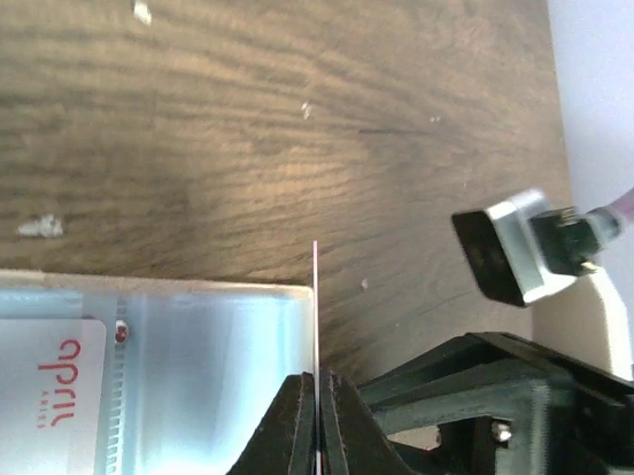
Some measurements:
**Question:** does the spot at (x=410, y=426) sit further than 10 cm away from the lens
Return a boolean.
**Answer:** true

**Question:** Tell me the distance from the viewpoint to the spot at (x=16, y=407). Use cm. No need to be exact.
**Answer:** I'd estimate 10 cm.

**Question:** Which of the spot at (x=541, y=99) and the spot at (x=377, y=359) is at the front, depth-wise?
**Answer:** The nearer one is the spot at (x=377, y=359).

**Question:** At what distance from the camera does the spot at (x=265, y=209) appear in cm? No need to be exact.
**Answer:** I'd say 17 cm.

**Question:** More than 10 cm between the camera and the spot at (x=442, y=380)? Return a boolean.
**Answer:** true

